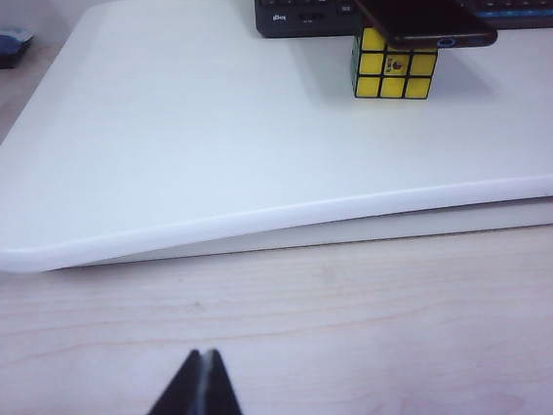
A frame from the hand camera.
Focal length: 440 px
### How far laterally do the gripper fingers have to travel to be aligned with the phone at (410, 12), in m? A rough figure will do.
0.12 metres to the right

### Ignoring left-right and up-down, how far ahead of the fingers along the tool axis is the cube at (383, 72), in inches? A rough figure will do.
11 inches

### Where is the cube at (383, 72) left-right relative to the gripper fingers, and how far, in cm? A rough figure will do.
11 centimetres to the right

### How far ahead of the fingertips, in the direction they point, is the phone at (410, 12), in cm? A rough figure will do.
28 centimetres

